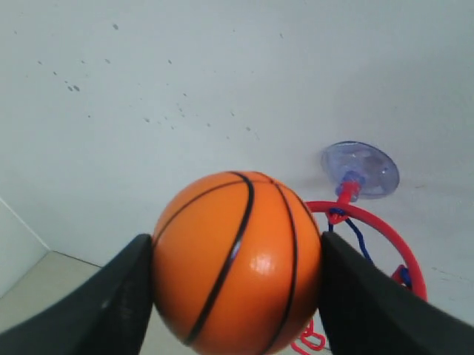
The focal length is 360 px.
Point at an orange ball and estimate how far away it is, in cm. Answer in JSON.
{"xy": [235, 266], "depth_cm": 9.5}
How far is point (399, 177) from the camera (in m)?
0.181
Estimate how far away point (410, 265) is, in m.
0.144
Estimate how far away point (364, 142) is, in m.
0.178
